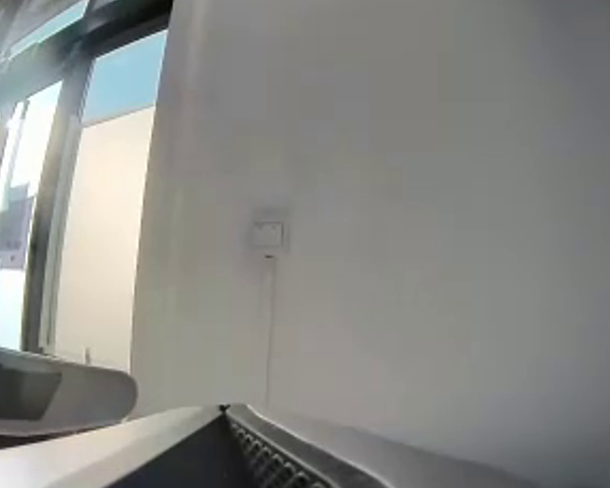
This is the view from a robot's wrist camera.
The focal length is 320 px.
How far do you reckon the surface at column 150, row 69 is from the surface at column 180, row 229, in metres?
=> I'd say 1.026 metres.
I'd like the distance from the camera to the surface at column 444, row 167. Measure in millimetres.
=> Somewhere near 666 millimetres.
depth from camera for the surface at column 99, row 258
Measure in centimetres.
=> Somewhere near 117.8 centimetres.
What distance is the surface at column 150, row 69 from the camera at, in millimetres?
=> That's 1293 millimetres.
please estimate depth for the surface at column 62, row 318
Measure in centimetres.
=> The camera is 118.5 centimetres from the surface at column 62, row 318.
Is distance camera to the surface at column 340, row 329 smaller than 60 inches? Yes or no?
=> yes
